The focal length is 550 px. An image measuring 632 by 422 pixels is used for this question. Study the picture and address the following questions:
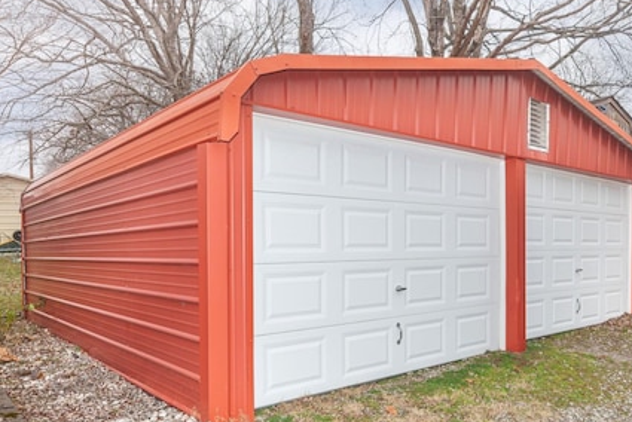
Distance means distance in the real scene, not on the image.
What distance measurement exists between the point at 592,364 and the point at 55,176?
690 centimetres

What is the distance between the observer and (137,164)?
16.1 ft

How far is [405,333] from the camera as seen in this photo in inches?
195

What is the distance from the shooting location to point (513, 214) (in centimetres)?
583

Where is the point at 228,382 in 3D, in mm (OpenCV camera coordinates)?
(-585, 1161, 3750)

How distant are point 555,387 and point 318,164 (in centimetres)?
285

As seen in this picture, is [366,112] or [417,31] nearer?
[366,112]

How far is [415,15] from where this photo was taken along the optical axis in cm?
1302

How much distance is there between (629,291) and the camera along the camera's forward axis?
7794mm

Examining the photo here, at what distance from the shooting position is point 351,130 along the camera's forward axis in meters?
4.59

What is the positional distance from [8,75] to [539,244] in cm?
1004

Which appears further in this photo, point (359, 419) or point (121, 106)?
point (121, 106)

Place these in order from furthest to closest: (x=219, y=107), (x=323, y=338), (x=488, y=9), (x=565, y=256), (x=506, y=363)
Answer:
1. (x=488, y=9)
2. (x=565, y=256)
3. (x=506, y=363)
4. (x=323, y=338)
5. (x=219, y=107)

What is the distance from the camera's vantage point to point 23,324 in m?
8.70

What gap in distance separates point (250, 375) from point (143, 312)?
56.3 inches

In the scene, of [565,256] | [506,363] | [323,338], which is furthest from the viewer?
[565,256]

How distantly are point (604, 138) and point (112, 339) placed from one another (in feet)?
21.2

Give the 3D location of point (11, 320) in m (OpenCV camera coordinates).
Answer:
(-4.48, 1.63, 8.56)

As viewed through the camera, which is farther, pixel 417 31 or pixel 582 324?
pixel 417 31

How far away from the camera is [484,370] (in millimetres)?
5064

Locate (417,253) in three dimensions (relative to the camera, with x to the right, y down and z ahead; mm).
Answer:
(949, 397, 5049)

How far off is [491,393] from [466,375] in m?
0.47

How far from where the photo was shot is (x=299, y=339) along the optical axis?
4.22 meters
